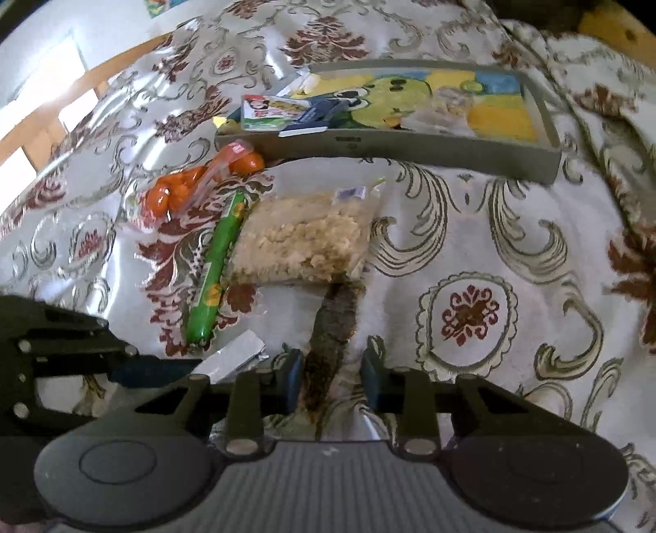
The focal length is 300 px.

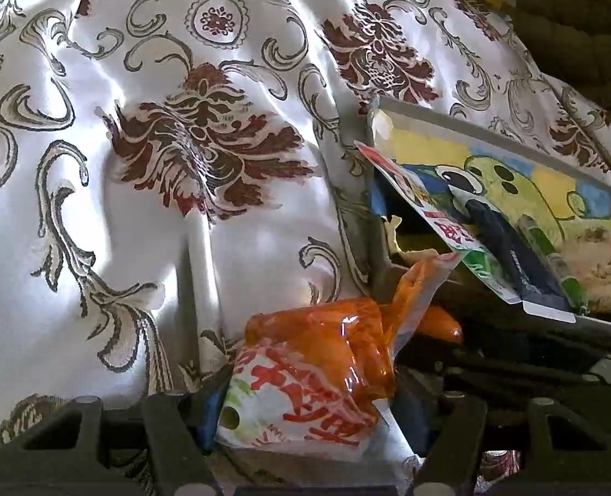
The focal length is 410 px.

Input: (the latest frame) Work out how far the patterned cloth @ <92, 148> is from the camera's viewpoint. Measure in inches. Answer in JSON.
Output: {"value_in": 7.9}
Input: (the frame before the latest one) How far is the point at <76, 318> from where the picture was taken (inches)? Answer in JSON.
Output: {"value_in": 4.9}
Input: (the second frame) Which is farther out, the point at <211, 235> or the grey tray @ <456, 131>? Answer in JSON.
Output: {"value": "grey tray @ <456, 131>"}
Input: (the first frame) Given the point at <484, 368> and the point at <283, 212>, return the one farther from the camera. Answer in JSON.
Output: {"value": "point at <283, 212>"}
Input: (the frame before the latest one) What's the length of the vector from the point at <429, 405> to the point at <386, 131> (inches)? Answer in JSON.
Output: {"value_in": 8.5}
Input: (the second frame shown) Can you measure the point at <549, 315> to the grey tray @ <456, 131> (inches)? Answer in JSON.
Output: {"value_in": 10.4}
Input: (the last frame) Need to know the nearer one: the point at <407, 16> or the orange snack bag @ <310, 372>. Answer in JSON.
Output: {"value": "orange snack bag @ <310, 372>"}
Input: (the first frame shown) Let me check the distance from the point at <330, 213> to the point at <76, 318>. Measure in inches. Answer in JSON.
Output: {"value_in": 6.9}
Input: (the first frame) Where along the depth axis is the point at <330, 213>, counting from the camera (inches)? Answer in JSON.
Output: {"value_in": 7.9}
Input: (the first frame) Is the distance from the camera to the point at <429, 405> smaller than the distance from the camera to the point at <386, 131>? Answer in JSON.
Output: {"value": true}
